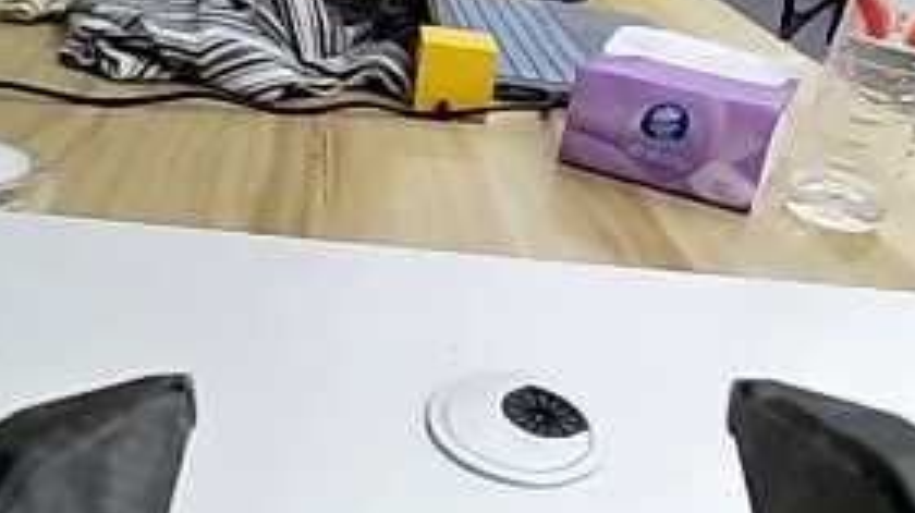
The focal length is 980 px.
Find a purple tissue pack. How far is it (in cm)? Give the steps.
Position in the image: (655, 122)
Edge pixels: (577, 87), (773, 142)
Size in pixels = √((773 - 577)² + (142 - 87)²) = 204 px
Actual size ≈ 11.4 cm
Depth = focal length × actual size / size in pixels = 980 × 11.4 / 204 = 54.8 cm
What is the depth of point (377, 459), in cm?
29.6
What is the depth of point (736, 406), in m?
0.098
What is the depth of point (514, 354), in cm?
35.8
